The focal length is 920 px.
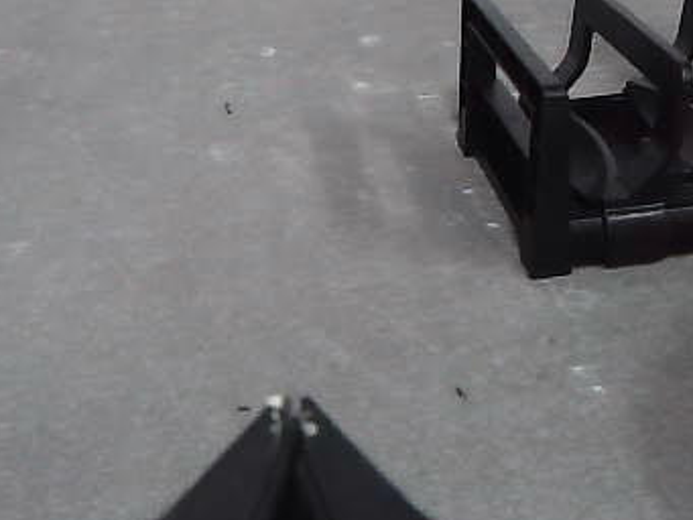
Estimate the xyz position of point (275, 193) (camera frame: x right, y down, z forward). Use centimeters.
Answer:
(-3.3, -3.1, 42.8)

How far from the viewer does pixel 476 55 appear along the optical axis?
424 mm

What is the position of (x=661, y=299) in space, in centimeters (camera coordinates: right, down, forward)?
(11.6, 1.5, 35.0)

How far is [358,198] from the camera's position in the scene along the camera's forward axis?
1.387ft

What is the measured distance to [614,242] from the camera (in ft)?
1.19

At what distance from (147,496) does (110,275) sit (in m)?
0.12

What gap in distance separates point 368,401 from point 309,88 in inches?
10.48

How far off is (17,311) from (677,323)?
0.25m

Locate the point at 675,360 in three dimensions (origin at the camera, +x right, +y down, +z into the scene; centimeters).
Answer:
(11.1, 3.4, 32.1)

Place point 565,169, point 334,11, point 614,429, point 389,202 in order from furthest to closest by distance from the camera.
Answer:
point 334,11, point 389,202, point 565,169, point 614,429

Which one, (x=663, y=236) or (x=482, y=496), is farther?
(x=663, y=236)

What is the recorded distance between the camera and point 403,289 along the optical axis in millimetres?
361

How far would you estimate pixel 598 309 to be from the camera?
34.5 centimetres

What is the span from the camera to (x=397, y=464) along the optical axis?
0.29 m

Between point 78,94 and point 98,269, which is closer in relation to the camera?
point 98,269

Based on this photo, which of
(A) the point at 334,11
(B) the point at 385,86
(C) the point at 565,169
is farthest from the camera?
(A) the point at 334,11

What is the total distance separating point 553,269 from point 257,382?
126 millimetres

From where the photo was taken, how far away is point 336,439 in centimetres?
11.5

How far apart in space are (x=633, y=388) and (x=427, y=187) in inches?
5.91

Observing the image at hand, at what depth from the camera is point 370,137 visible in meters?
0.47

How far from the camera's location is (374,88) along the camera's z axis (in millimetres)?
525

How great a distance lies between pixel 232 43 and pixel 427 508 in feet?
1.32

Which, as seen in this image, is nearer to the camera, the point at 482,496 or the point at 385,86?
the point at 482,496
